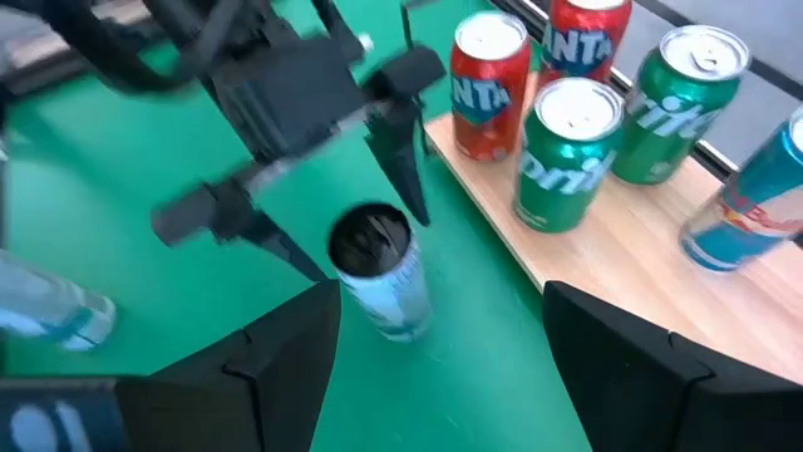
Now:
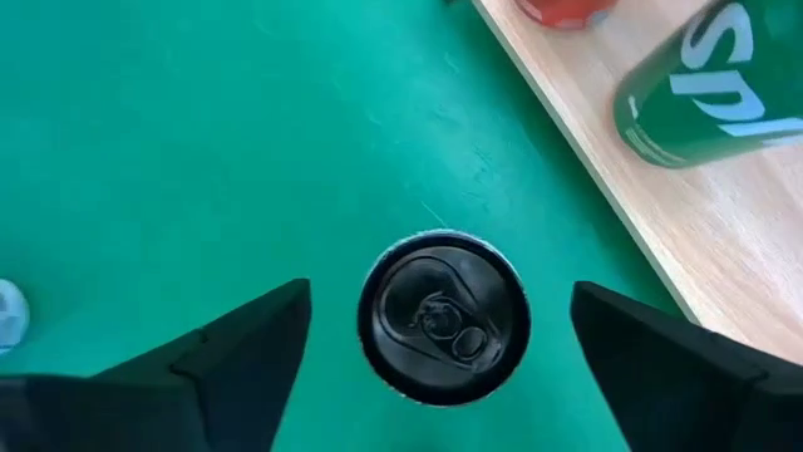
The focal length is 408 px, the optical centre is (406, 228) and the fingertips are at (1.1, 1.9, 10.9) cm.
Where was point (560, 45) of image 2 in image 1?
[484, 171]
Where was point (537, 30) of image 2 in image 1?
[471, 163]
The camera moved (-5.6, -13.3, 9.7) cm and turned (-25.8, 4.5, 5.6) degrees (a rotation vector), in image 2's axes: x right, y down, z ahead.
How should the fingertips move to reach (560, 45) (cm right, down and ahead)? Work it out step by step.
In image 1: (484, 171)
Lens distortion: small
Corrected for the turn = (484, 171) rotated by (25.8, -4.5, -5.6) degrees = (445, -50)
Shift in x = 445 − 560 = -115 px
Pixels from centre = 445 − 406 = 39 px
Depth = (focal length × move right − pixels from centre × move ahead) ÷ shift = (408 × (-5.6) − 39 × 9.7) ÷ (-115) = (-2284.8 − 378.3) ÷ (-115) = -2663.1 ÷ (-115) = 23.2 cm
Right of the camera = (x − centre x) × depth ÷ focal length = (560 − 406) × 23.2 ÷ 408 = 8.8 cm
Down from the camera = (y − centre y) × depth ÷ focal length = (45 − 228) × 23.2 ÷ 408 = -10.4 cm
From the fingertips = (right, down, depth) − fingertips = (8.8, -10.4, 23.2) − (1.1, 1.9, 10.9) = (7.7, -12.3, 12.3) cm
Between the fingers? no
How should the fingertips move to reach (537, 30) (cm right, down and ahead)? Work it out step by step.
In image 1: (471, 163)
Lens distortion: small
Corrected for the turn = (471, 163) rotated by (25.8, -4.5, -5.6) degrees = (430, -60)
Shift in x = 430 − 537 = -107 px
Pixels from centre = 430 − 406 = 24 px
Depth = (focal length × move right − pixels from centre × move ahead) ÷ shift = (408 × (-5.6) − 24 × 9.7) ÷ (-107) = (-2284.8 − 232.8) ÷ (-107) = -2517.6 ÷ (-107) = 23.5 cm
Right of the camera ≈ 7.7 cm
Down from the camera ≈ -11.5 cm
From the fingertips = (right, down, depth) − fingertips = (7.7, -11.5, 23.5) − (1.1, 1.9, 10.9) = (6.6, -13.4, 12.6) cm
Between the fingers? no
